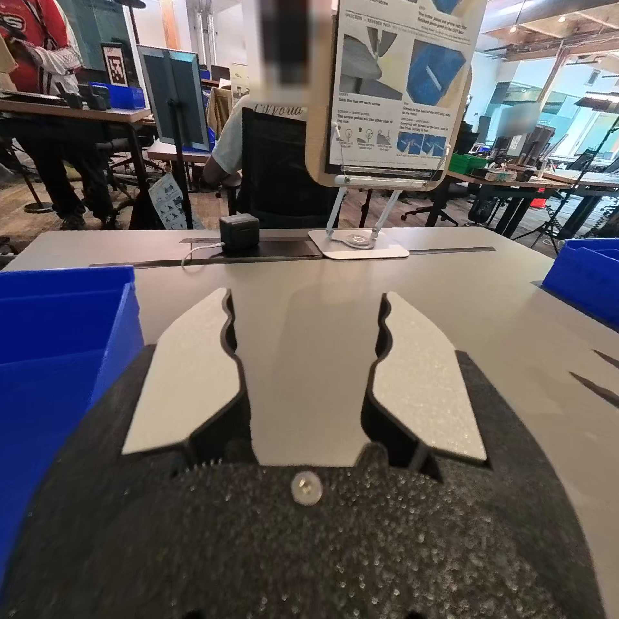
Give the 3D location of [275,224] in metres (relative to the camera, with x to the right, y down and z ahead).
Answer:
(-0.164, -0.406, 1.237)

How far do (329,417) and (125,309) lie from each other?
21.9cm

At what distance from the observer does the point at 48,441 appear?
0.222 meters

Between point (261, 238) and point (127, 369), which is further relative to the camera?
point (261, 238)

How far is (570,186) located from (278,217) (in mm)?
2899

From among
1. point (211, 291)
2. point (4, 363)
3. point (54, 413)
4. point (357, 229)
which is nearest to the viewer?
point (54, 413)

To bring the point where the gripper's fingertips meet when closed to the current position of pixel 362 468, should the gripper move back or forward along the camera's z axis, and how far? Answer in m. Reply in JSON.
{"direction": "back", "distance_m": 0.091}

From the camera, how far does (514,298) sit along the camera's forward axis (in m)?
0.527

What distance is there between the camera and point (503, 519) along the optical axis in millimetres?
49

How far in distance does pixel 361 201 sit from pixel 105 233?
3839 millimetres

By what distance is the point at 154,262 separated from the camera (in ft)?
1.560

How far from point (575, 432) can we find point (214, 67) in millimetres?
6649

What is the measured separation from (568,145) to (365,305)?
22.686ft

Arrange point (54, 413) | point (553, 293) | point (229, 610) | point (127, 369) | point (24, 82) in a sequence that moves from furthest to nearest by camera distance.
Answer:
point (24, 82), point (553, 293), point (54, 413), point (127, 369), point (229, 610)

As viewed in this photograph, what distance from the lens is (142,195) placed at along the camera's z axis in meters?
1.717

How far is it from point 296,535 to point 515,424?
60 millimetres

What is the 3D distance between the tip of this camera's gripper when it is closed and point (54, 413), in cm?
27.7

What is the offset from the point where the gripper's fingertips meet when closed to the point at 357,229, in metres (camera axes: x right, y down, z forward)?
(0.136, -0.216, 0.589)

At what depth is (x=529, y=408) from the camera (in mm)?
312

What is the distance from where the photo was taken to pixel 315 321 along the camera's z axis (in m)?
0.396

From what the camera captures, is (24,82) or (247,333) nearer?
(247,333)

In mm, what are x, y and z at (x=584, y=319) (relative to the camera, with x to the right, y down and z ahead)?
(517, 19, 489)

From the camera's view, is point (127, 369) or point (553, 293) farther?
point (553, 293)

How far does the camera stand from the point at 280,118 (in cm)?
95.1

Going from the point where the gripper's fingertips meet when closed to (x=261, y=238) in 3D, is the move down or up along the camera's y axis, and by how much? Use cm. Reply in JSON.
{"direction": "up", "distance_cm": 16.0}

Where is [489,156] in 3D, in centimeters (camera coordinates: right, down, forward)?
(215.4, -183.7, 311.3)

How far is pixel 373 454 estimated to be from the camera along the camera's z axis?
58mm
